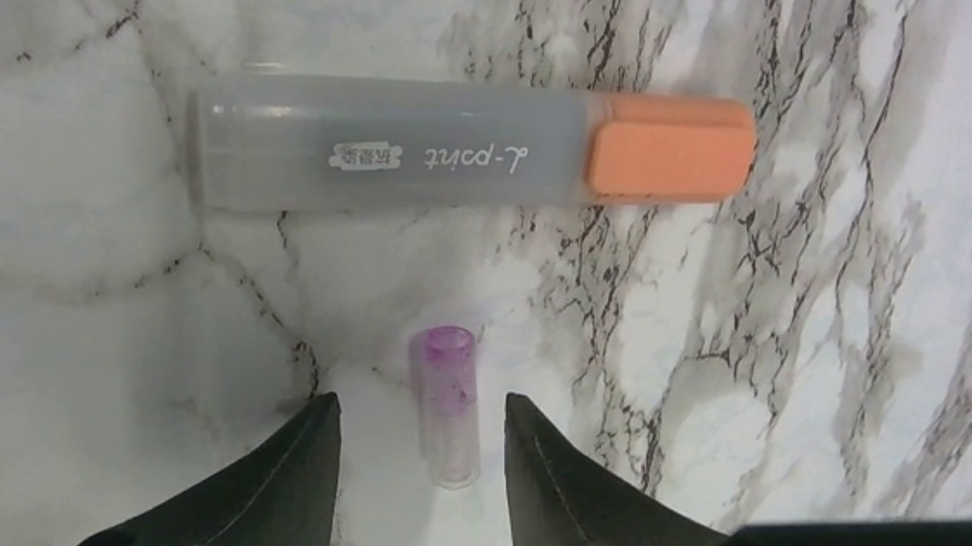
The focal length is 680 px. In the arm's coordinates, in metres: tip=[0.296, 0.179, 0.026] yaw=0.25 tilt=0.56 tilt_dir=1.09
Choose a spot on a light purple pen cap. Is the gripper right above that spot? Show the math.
Light purple pen cap: pixel (446, 375)
Going straight down, the gripper lands at: (400, 380)
Offset right in the picture ≈ 0.010 m
Offset up in the picture ≈ 0.000 m
Picture right, in the arm's axes = (cos(yaw), sin(yaw)) = (cos(0.25), sin(0.25)) = (0.969, 0.247)
Picture up, in the arm's axes = (-sin(yaw), cos(yaw)) = (-0.247, 0.969)
Move = offset right * picture right + offset up * picture up = 0.010 * (0.969, 0.247) + 0.000 * (-0.247, 0.969) = (0.010, 0.002) m
Target = tip + move = (0.296, 0.179) + (0.010, 0.002) = (0.306, 0.181) m
Distance to move = sqrt(0.010^2 + 0.002^2) = 0.010 m
Lined up (within 0.02 m)? 0.010 < 0.02, so yes
